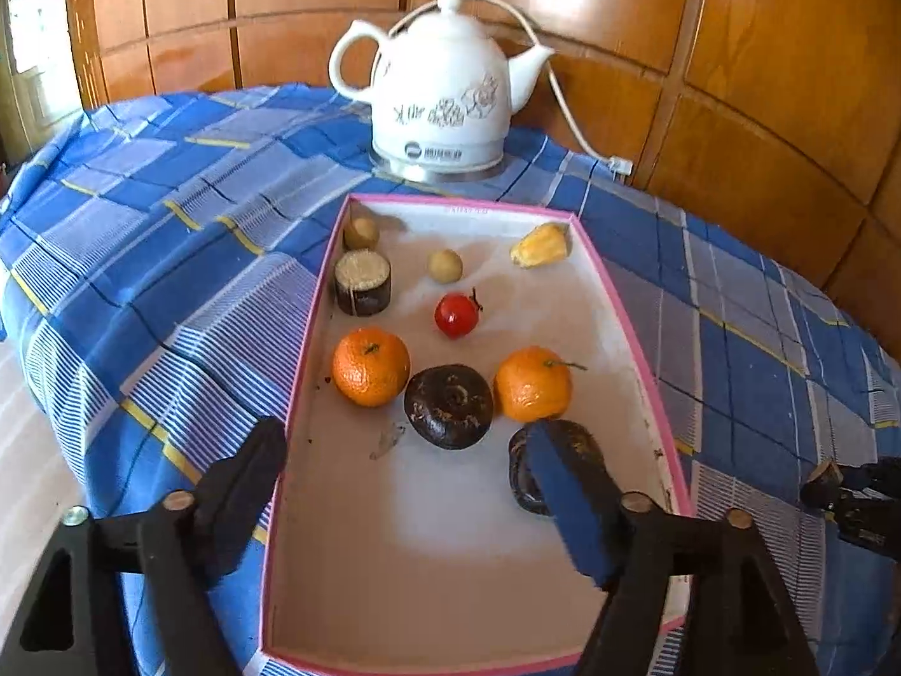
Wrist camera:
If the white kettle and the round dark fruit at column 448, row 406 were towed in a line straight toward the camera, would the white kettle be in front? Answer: no
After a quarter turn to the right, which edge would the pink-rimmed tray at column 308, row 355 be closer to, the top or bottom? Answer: top
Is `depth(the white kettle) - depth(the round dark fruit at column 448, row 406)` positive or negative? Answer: positive
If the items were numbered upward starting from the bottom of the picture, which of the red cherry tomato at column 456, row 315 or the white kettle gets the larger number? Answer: the white kettle
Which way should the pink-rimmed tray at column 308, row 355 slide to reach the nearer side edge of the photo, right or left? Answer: left
